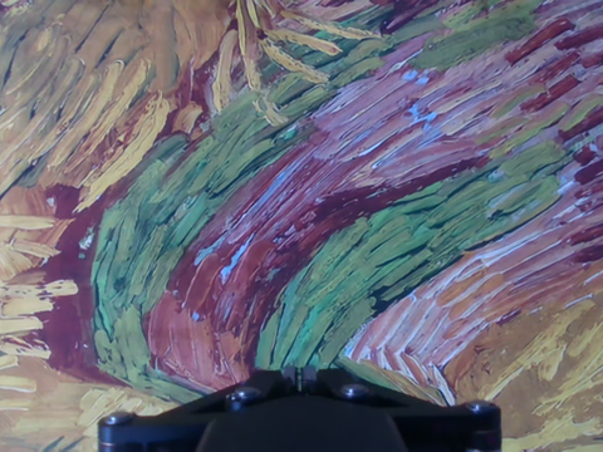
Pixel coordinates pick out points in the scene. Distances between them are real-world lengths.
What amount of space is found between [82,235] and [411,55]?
0.278 m

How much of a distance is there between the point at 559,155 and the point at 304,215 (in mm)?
195

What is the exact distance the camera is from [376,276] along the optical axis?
42.0 centimetres

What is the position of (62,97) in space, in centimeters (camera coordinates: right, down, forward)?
(-17.7, -9.6, 42.5)

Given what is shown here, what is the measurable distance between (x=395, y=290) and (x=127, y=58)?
26.3 cm

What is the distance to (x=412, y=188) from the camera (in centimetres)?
42.1

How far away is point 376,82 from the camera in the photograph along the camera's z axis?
42.2 cm

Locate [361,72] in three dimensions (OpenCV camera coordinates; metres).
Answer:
(0.045, -0.115, 0.423)

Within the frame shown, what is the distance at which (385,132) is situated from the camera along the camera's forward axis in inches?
16.60

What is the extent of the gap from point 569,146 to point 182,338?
0.320 m

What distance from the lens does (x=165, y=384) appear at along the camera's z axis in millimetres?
420

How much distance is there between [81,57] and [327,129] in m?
0.191

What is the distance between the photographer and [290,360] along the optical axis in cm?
41.9

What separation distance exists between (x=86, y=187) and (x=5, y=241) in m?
0.070

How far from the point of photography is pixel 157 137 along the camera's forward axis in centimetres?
42.3

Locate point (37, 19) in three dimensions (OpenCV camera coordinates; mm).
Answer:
(-197, -154, 426)

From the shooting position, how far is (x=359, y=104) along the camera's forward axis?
422mm

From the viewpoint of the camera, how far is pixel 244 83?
1.390ft
